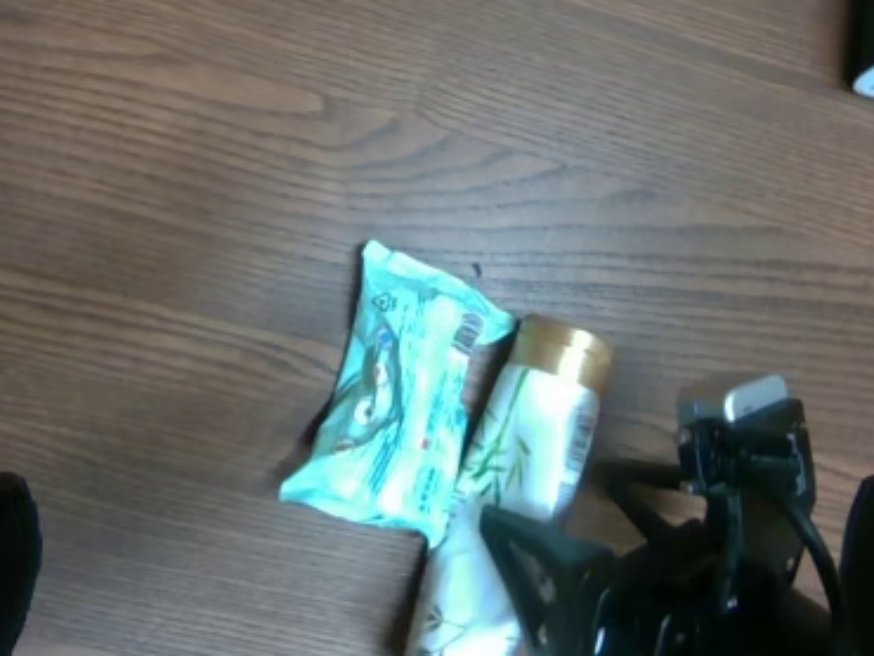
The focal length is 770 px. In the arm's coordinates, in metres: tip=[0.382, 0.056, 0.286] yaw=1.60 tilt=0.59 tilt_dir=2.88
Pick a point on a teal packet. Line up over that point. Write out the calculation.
Teal packet: at (374, 480)
Where the gripper would land: (315, 378)
Error right in the picture ≈ 0.026 m
Error up in the picture ≈ -0.044 m
Picture right, in the arm's axes = (cos(yaw), sin(yaw)) = (cos(1.60), sin(1.60)) = (-0.029, 1.000)
Picture up, in the arm's axes = (-sin(yaw), cos(yaw)) = (-1.000, -0.029)
Move = error right · picture right + error up · picture up = 0.026 · (-0.029, 1.000) + (-0.044) · (-1.000, -0.029) = (0.043, 0.027) m
Target = tip + move = (0.382, 0.056) + (0.043, 0.027) = (0.425, 0.083) m
Length of the move = √(0.043² + 0.027²) = 0.051 m
Lined up to begin with (within 0.02 m)? 0.051 ≥ 0.02, so no
